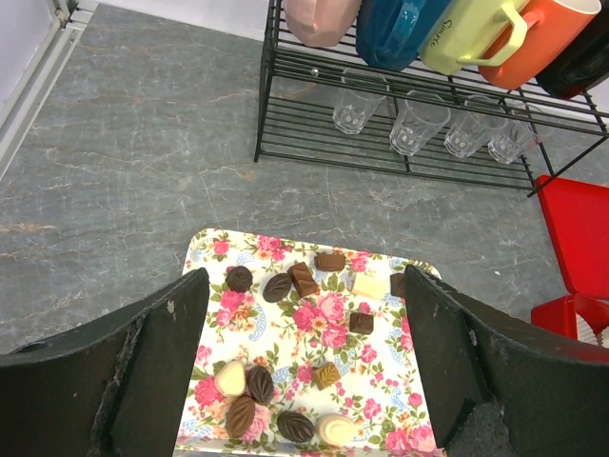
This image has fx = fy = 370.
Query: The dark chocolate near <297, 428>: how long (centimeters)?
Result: 3.6 cm
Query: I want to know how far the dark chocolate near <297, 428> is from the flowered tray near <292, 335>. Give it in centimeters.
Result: 8.7 cm
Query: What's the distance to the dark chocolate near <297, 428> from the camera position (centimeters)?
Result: 34.2 cm
